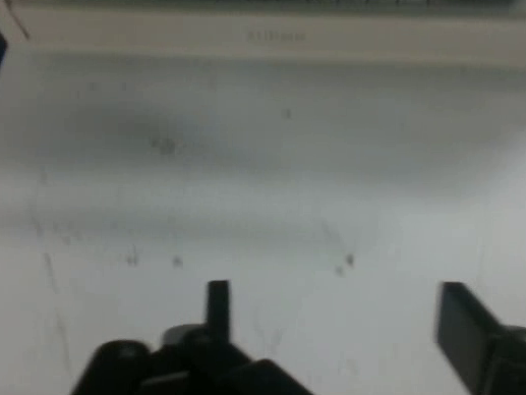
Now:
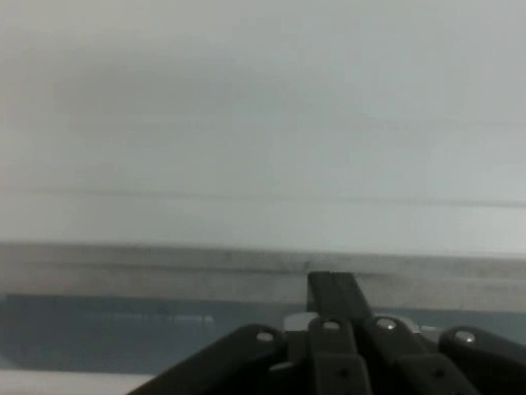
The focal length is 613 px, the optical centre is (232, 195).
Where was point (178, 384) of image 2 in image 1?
on the gripper
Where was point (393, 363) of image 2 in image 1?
on the gripper
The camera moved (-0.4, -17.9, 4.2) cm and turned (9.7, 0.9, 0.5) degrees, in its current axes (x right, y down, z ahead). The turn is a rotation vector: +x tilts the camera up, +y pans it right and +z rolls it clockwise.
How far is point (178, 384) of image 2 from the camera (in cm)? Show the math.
Same point in image 1: it moves with the camera, so can't triangulate
Depth by eye ~ 11.4 cm
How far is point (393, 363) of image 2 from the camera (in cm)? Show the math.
Same point in image 1: it moves with the camera, so can't triangulate
Depth by eye ~ 12.0 cm
